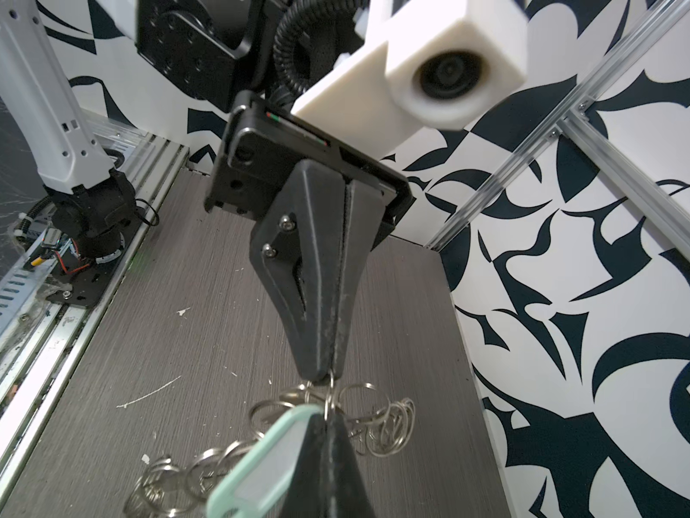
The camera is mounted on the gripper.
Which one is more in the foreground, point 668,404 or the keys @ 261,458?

the keys @ 261,458

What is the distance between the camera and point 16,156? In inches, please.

roughly 18.6 inches

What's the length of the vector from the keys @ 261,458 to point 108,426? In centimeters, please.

roughly 37.9 centimeters

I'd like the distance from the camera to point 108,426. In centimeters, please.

roughly 34.2 centimeters

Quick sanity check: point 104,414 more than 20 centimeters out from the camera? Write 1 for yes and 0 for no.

1

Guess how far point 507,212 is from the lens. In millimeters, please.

roughly 734 millimeters

